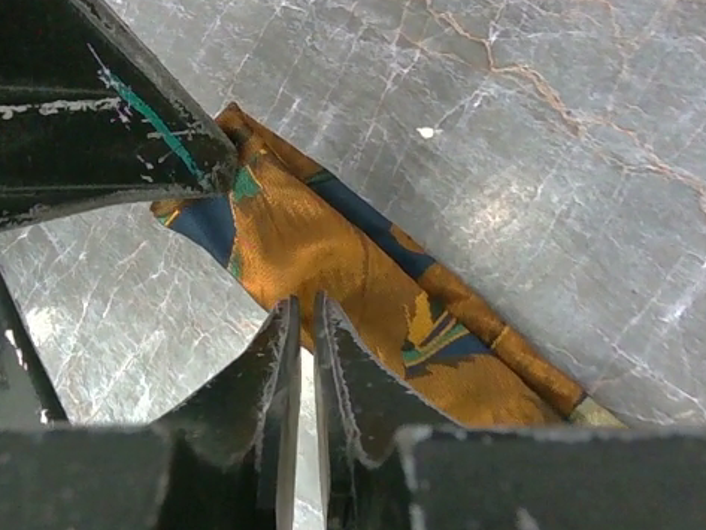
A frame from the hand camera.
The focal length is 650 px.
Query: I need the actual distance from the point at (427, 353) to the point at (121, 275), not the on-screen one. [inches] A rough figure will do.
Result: 5in.
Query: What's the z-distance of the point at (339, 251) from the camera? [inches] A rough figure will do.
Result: 6in.
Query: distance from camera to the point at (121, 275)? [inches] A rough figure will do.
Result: 9in.
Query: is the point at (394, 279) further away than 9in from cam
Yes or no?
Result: No.
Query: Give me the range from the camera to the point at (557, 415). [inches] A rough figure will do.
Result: 7in.
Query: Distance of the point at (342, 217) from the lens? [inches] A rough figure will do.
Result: 6in.
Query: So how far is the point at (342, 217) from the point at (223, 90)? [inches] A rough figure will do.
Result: 3in.
